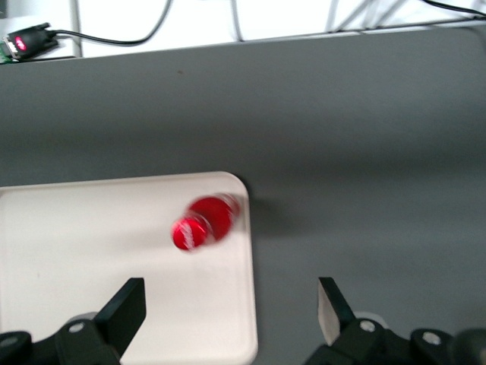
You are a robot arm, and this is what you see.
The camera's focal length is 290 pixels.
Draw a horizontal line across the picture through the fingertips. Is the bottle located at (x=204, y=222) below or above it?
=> Above.
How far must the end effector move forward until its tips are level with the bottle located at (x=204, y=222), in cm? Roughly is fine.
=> About 16 centimeters.
